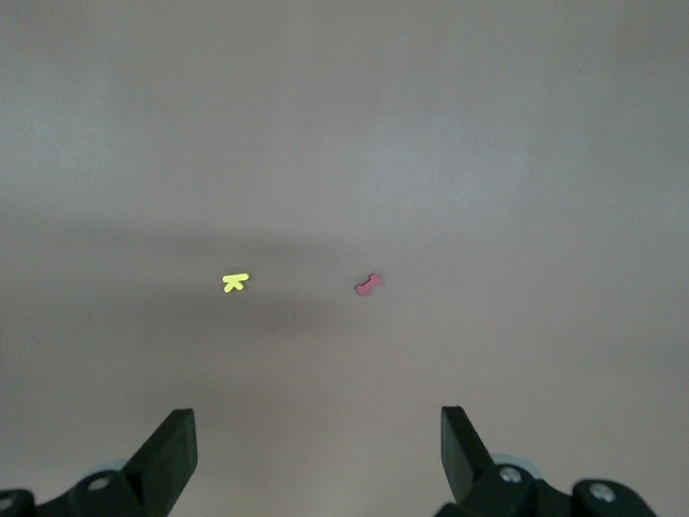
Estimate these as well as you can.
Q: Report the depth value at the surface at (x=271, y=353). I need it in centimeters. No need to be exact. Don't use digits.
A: Fifty-six centimetres
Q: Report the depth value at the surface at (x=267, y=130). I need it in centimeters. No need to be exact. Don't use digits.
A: Fifty-two centimetres
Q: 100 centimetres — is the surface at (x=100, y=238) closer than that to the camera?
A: Yes
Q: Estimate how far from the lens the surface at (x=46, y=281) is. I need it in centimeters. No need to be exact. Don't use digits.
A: Fifty-five centimetres
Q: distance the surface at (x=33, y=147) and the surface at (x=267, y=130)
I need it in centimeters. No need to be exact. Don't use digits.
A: Thirty centimetres
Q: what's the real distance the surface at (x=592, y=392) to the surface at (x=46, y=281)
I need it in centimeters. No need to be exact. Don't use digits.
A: Seventy-six centimetres
